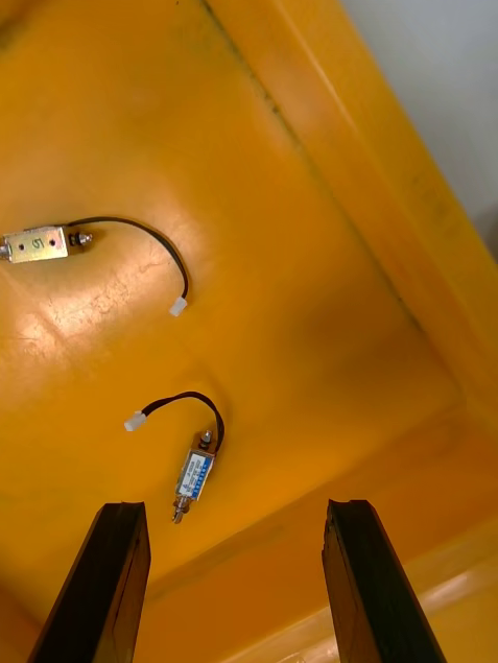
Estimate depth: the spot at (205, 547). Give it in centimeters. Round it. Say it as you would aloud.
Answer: twenty-five centimetres
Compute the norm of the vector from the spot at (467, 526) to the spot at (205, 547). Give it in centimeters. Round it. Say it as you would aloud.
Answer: fifteen centimetres
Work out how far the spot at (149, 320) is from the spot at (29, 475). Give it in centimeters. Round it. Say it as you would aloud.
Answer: twelve centimetres
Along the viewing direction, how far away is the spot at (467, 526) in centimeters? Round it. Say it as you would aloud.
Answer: seventeen centimetres
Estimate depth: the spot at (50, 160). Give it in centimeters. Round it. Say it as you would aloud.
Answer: nineteen centimetres
